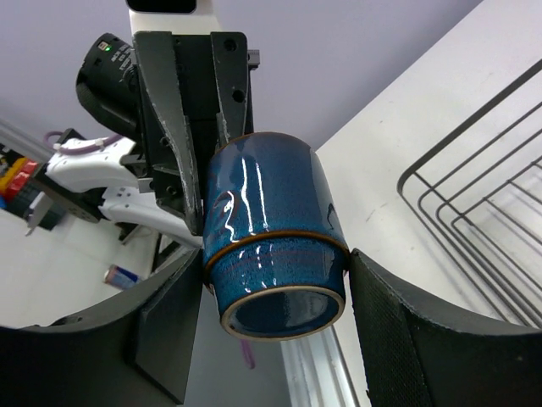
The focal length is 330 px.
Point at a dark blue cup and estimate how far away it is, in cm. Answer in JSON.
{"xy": [275, 249], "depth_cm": 11.4}
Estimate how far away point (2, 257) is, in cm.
192.8
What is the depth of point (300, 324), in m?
0.138
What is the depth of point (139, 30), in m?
0.193
